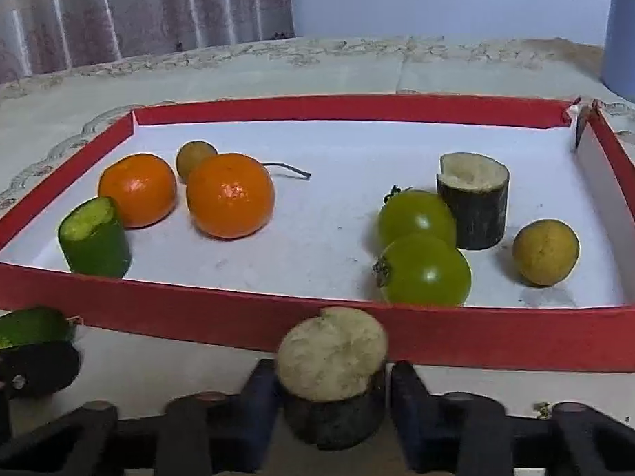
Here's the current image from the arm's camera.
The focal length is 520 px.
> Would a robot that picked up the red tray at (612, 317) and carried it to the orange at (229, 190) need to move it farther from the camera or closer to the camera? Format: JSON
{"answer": "farther"}
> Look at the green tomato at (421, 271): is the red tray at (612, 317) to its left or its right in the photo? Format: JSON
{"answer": "right"}
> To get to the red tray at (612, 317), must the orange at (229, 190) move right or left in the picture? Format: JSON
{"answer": "right"}
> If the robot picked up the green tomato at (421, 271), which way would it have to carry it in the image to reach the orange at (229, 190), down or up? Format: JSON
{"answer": "up"}
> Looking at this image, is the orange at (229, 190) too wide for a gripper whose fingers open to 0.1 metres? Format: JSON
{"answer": false}
